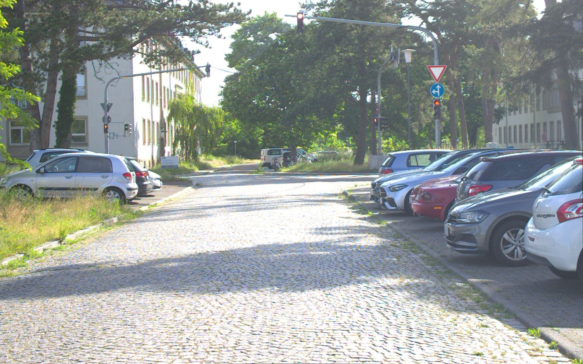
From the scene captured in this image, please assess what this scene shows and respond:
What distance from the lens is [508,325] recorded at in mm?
9439

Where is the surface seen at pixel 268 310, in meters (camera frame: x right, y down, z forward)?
(-0.19, 1.23, 9.77)

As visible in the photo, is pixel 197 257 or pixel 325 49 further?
pixel 325 49

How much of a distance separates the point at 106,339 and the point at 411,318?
2.79 m

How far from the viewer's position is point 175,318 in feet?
30.4

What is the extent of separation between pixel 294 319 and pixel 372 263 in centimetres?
494

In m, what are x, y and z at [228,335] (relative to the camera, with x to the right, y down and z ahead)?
(-0.49, 1.26, 8.41)

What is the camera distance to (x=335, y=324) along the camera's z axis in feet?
29.5

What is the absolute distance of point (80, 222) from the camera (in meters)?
20.0

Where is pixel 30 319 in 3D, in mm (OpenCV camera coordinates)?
(-2374, 1285, 9543)

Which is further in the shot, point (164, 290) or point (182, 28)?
point (182, 28)

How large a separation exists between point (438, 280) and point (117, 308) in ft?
14.2

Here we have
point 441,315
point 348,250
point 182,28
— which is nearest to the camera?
point 441,315

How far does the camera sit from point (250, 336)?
27.3 ft

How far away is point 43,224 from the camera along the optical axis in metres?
19.2

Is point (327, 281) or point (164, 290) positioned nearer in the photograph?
point (164, 290)

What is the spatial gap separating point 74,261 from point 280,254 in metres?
2.98

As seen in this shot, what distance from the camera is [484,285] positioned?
1190cm

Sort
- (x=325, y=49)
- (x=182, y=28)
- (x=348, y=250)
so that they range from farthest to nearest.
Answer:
(x=325, y=49)
(x=182, y=28)
(x=348, y=250)

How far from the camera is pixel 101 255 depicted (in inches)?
616

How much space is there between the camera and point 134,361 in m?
7.44

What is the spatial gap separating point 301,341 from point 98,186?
20666mm

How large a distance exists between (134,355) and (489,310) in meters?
4.17
